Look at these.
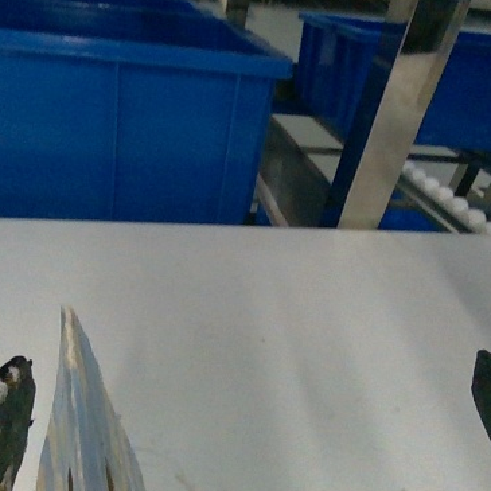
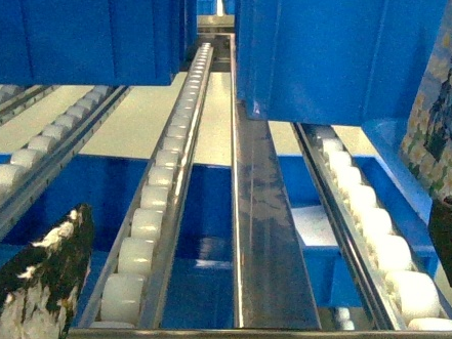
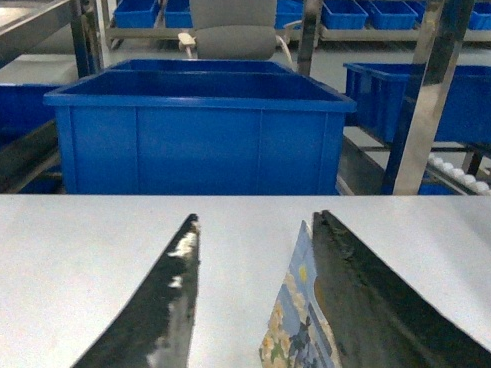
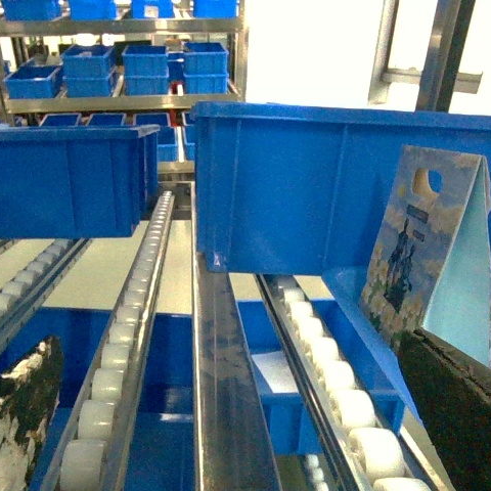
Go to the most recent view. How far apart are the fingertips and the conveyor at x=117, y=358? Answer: 25.8 centimetres
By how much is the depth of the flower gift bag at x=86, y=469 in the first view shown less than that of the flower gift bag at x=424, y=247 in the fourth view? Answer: 14.6 centimetres
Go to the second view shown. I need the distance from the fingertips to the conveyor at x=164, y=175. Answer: 29.3 centimetres
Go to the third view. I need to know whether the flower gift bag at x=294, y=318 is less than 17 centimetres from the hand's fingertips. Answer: No
